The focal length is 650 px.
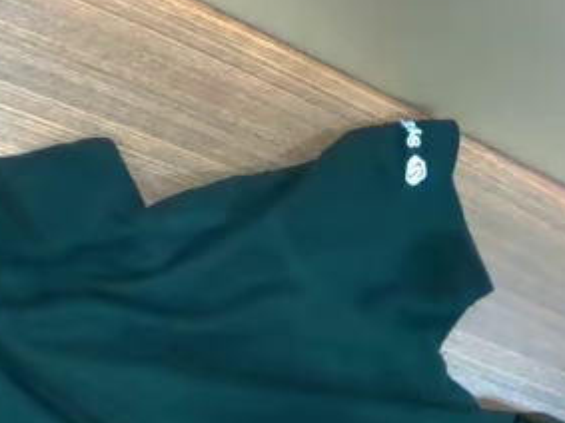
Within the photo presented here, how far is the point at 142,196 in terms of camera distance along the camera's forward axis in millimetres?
374

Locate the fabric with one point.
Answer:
[194,396]

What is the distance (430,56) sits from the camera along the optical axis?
42.0cm

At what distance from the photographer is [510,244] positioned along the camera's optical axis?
1.624 feet

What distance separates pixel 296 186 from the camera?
0.41 meters

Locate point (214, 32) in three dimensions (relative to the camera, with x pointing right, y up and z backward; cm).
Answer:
(-4.5, 11.6, -42.0)

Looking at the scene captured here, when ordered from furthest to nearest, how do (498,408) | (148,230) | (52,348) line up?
1. (498,408)
2. (148,230)
3. (52,348)

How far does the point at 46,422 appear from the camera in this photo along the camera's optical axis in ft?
1.06

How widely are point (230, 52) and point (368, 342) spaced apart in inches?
8.10

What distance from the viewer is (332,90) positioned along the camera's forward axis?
1.485ft

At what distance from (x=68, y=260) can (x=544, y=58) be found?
295mm

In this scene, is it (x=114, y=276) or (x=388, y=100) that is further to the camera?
(x=388, y=100)

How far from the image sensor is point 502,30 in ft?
1.25

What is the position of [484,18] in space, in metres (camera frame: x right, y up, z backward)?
(0.109, 0.106, -0.373)

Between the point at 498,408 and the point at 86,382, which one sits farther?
the point at 498,408

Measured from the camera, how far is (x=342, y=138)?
44.4cm

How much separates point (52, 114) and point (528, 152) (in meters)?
0.34

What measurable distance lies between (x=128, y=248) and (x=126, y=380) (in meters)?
0.07
